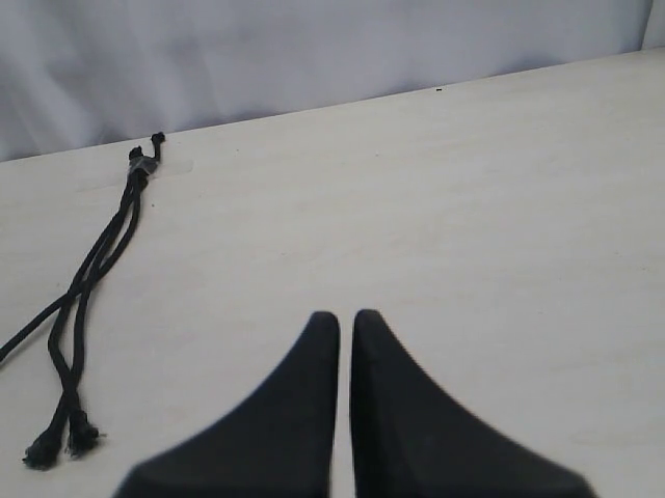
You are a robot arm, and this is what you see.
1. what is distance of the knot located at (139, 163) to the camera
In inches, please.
24.5
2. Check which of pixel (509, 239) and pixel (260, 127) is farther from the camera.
pixel (260, 127)
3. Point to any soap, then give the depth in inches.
Soap not found
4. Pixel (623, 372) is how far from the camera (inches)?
12.0
